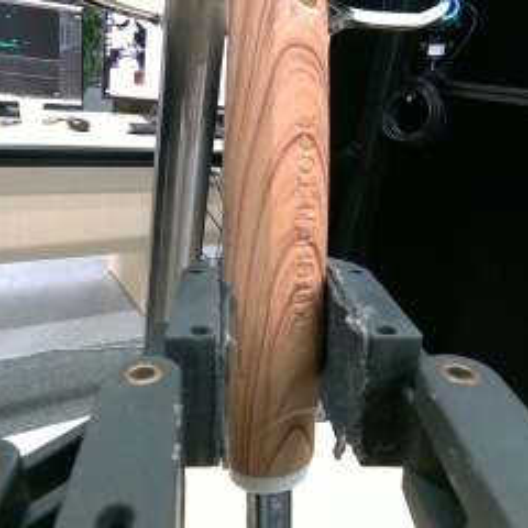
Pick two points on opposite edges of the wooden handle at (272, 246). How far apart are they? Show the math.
Physical span: about 2.1 cm
Edge pixels: (223, 246), (326, 246)
Span in the image = 326 - 223 = 103 px
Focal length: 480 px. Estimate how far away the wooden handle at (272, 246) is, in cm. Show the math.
Distance = focal length * physical span / span in the image = 480 * 2.1 / 103 = 9.8 cm
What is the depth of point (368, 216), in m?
1.496
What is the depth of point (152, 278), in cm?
17.0
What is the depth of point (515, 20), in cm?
113.7
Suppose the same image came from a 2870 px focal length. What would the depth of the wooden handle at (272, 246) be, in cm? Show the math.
Distance = focal length * physical span / span in the image = 2870 * 2.1 / 103 = 58.5 cm
